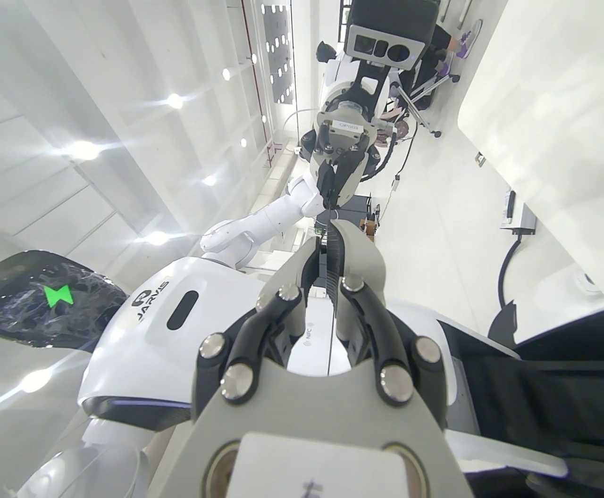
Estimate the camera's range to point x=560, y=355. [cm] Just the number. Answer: 52.8
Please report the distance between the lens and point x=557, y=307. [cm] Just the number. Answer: 53.4
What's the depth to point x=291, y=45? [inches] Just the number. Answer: 220.1
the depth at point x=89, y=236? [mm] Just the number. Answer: 3201
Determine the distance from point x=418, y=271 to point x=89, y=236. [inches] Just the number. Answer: 184.6
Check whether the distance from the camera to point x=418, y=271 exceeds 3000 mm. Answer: Nope.
